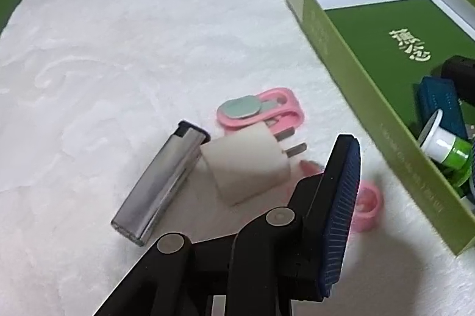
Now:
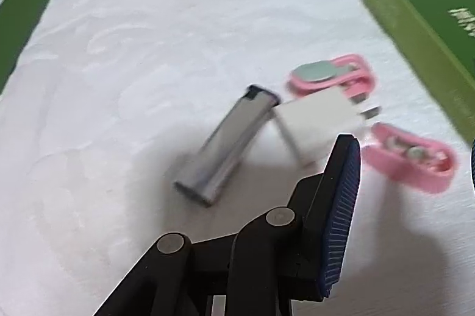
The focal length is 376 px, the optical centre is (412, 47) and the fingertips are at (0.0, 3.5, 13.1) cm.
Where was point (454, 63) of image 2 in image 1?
[380, 96]
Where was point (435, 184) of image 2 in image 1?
[362, 223]
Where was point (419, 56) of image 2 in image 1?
[350, 85]
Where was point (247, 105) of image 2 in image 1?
[176, 143]
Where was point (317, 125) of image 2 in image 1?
[244, 164]
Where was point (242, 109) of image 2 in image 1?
[172, 147]
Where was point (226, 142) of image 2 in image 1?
[157, 181]
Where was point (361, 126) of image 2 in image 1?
[286, 164]
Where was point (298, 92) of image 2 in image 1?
[226, 128]
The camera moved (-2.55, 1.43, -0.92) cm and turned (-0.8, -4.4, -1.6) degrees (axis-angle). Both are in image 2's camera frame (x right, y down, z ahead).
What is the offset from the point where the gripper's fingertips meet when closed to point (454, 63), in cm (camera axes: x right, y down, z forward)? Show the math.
In image 1: (380, 96)
Lens distortion: small
Without the rotation = (380, 96) rotated by (0.8, 4.4, 1.6) degrees = (408, 90)
Disparity in x = 408 - 454 = -46 px
Pixels from centre = 408 - 412 = -4 px
Depth = (focal length * move right - pixels from centre * move ahead) / disparity = (376 * (-2.55) - (-4) * (-0.92)) / (-46) = (-958.8 - 3.68) / (-46) = -962.48 / (-46) = 20.9 cm
Right of the camera = (x - centre x) * depth / focal length = (454 - 412) * 20.9 / 376 = 2.3 cm
Down from the camera = (y - centre y) * depth / focal length = (63 - 47) * 20.9 / 376 = 0.9 cm
Offset = (right, down, depth) - fingertips = (2.3, 0.9, 20.9) - (0.0, 3.5, 13.1) = (2.3, -2.6, 7.8) cm
Would closing now pinch that exact spot? no
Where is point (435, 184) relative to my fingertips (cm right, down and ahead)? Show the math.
In image 1: (362, 223)
Lens distortion: too large to triangulate
Depth: about 17.7 cm
Right of the camera: about 1.1 cm
Down from the camera: about 6.8 cm
Offset = (right, down, depth) - fingertips = (1.1, 6.8, 17.7) - (0.0, 3.5, 13.1) = (1.1, 3.3, 4.6) cm
Would closing now pinch that exact spot? no
